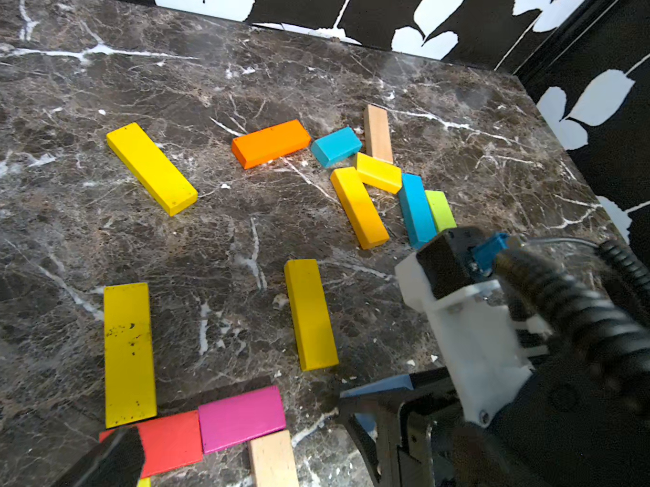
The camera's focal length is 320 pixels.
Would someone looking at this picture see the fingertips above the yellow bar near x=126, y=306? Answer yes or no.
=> No
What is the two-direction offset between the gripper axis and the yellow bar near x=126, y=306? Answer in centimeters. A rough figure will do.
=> left 12, then down 5
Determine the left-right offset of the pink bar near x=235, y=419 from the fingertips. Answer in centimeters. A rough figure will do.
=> left 4
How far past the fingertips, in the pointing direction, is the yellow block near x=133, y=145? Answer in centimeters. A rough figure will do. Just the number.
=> 24
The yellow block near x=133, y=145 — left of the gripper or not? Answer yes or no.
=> Yes
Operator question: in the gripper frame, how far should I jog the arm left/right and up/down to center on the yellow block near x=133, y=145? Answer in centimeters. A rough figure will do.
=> left 14, then up 4
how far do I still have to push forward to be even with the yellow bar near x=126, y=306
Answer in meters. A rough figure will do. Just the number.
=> 0.13
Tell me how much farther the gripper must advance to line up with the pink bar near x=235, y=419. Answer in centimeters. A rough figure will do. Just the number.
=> 9
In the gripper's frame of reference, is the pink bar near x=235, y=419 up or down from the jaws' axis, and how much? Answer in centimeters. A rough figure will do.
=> down 11
